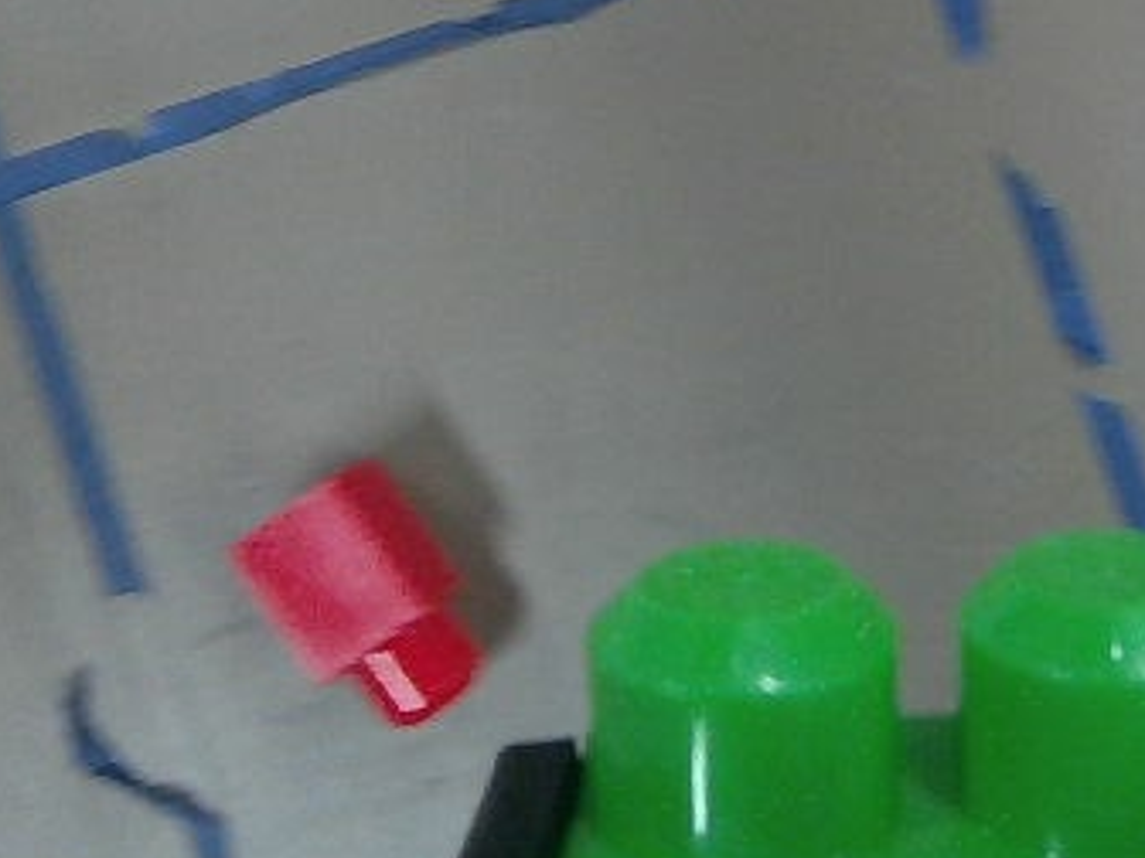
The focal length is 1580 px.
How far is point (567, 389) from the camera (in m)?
0.38
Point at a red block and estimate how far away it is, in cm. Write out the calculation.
Location: (345, 566)
Edges: (297, 502), (441, 705)
Apparent size = sqrt((441 - 297)^2 + (705 - 502)^2) = 249 px
Real size ≈ 5.6 cm
Distance from the camera = focal length * real size / apparent size = 1580 * 5.6 / 249 = 35.5 cm
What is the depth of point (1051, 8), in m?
0.37
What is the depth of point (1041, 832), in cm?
12.6
